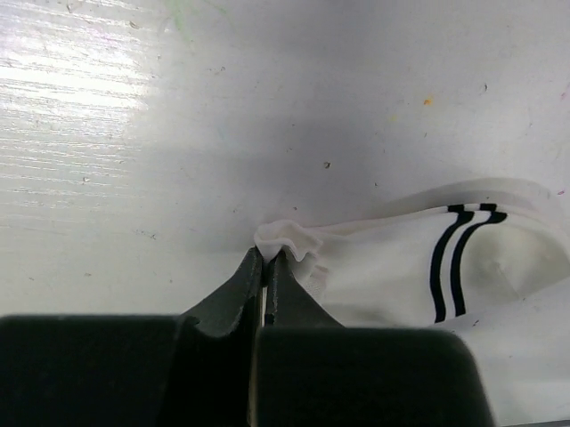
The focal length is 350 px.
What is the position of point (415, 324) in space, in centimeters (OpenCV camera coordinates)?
(7.9, 6.5, 20.8)

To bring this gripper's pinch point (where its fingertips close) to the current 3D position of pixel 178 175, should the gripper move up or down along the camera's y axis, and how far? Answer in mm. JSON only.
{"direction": "up", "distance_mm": 32}

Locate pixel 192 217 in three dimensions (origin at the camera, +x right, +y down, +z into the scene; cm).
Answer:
(-3.7, 0.1, 14.0)

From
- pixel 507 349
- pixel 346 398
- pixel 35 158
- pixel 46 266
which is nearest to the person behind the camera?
pixel 346 398

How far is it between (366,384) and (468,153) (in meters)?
0.14

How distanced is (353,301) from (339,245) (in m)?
0.05

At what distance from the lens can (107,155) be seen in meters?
0.12

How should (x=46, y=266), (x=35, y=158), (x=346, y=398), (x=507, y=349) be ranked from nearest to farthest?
(x=346, y=398)
(x=35, y=158)
(x=46, y=266)
(x=507, y=349)

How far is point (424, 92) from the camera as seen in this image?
12.4 centimetres

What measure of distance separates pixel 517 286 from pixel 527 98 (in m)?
0.12

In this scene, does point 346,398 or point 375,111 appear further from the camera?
point 375,111

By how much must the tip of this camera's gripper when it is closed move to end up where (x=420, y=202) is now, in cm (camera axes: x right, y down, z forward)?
(6.7, -2.4, 0.7)

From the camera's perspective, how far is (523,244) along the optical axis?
0.594ft

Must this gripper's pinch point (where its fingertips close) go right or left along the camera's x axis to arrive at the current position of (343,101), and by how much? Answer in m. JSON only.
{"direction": "right", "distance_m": 0.027}

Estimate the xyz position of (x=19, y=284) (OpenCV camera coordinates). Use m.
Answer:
(-0.112, 0.029, 0.146)

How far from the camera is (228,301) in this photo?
8.8 centimetres

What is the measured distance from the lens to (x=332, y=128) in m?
0.13

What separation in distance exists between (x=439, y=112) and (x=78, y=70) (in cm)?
12.3

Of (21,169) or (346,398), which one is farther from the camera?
(21,169)

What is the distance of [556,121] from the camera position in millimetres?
142

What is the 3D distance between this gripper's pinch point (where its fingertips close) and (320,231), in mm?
25

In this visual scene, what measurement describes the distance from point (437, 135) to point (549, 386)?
0.32m

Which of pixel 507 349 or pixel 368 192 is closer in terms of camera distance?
pixel 368 192

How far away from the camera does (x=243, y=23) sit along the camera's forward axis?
0.10 metres

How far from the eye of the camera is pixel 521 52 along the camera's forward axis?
12.1 centimetres

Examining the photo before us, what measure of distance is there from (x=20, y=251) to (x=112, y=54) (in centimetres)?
8.9

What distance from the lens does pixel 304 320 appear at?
76 millimetres
